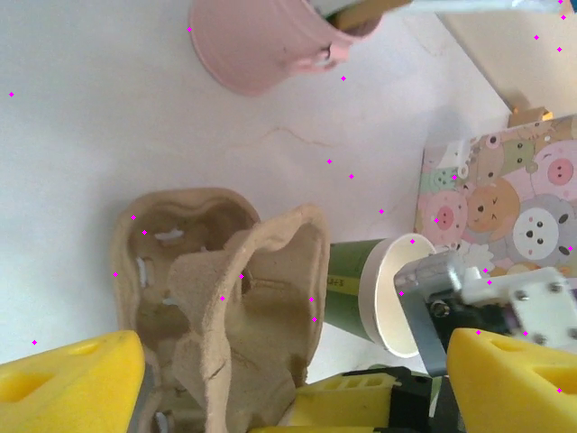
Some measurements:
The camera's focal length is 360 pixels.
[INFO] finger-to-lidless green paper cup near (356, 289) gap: 15.6 centimeters
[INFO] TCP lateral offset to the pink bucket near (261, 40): Left 2.1 centimeters
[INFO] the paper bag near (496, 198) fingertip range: 36.6 centimeters
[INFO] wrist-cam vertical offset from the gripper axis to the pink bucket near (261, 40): Up 7.5 centimeters
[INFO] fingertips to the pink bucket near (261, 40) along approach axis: 18.9 centimeters
